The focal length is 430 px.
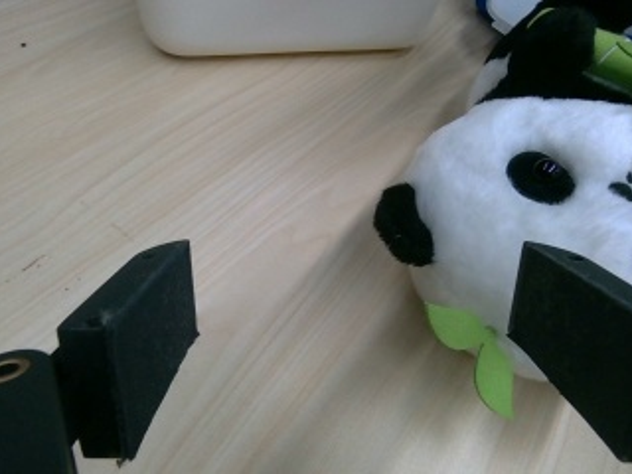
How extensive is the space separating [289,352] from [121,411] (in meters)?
0.150

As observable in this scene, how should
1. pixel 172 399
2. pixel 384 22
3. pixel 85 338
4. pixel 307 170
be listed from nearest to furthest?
1. pixel 85 338
2. pixel 172 399
3. pixel 307 170
4. pixel 384 22

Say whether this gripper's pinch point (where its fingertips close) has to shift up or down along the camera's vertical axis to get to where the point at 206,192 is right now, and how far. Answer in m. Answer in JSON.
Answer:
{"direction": "up", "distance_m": 0.035}

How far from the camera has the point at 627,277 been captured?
151mm

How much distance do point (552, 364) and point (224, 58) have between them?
0.340m

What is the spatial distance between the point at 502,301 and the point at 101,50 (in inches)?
13.73

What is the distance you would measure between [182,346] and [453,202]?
4.92 inches

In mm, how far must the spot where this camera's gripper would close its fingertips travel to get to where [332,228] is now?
151

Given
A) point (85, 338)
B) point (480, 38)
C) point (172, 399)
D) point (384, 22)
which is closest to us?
point (85, 338)

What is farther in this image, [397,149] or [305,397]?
[397,149]

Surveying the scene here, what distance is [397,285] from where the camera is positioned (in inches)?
9.64

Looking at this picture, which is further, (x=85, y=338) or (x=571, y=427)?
(x=571, y=427)

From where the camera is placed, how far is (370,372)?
0.214m

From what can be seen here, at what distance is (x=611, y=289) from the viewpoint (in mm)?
75

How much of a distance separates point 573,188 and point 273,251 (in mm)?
153

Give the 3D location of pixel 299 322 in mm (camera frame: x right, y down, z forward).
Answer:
(-9, 45, 225)

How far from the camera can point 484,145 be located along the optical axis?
0.594 feet

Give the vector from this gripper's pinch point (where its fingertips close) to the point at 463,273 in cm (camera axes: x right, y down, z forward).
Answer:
(5.0, 0.7, 5.9)

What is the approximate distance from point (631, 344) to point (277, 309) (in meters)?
0.176

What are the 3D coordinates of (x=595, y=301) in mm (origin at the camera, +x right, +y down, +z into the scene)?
(50, 11, 76)

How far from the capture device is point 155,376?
8.0 cm

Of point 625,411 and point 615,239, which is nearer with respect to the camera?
point 625,411

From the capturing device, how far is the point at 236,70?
34.5 centimetres

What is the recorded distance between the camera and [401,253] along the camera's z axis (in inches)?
7.16

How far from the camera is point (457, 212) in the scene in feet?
0.571

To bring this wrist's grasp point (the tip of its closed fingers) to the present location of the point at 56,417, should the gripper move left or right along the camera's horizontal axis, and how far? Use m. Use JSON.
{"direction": "left", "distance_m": 0.043}

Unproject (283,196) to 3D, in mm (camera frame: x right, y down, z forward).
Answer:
(-21, -26, 274)
